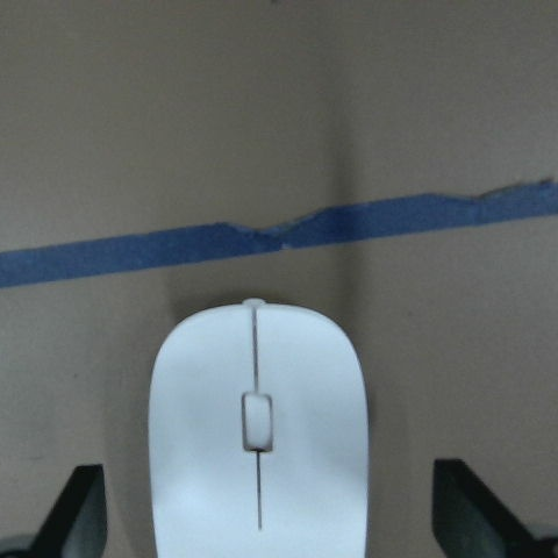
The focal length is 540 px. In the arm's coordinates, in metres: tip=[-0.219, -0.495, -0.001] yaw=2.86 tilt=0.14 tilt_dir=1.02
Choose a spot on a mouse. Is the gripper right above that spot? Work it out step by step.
Mouse: at (258, 406)
Going straight down, the gripper lands at: (265, 473)
Gap right in the picture ≈ -0.003 m
Gap up in the picture ≈ 0.030 m
Picture right, in the arm's axes = (cos(yaw), sin(yaw)) = (cos(2.86), sin(2.86)) = (-0.961, 0.278)
Picture up, in the arm's axes = (-sin(yaw), cos(yaw)) = (-0.278, -0.961)
Move = gap right · picture right + gap up · picture up = -0.003 · (-0.961, 0.278) + 0.030 · (-0.278, -0.961) = (-0.005, -0.030) m
Goal = tip + move = (-0.219, -0.495) + (-0.005, -0.030) = (-0.224, -0.525) m
Length of the move = √((-0.005)² + (-0.030)²) = 0.030 m
Lined up (within 0.02 m)? 0.030 ≥ 0.02, so no
